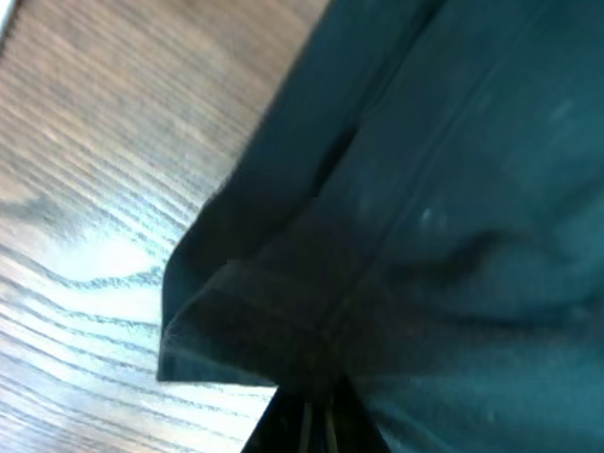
For the spot at column 64, row 362 and the spot at column 537, row 167, whose distance to the camera is larger?
spot at column 64, row 362
What is the true 3D distance from the spot at column 537, row 167 to the spot at column 64, row 362? Report lengths in millimetres.
162
How far into the scene is the spot at column 333, row 180, counting from the camera? Report lengths in millimetres.
129
Based on this photo, what's the distance between the spot at column 164, row 425 and the spot at column 507, row 297? Report lengths in millimetres.
126
How much distance separates the camera from the spot at column 560, row 346? Report lengths in millimetres.
143
By what amount is the spot at column 164, row 425 deeper than the spot at column 504, row 27? Report lengths in millimetres.
53
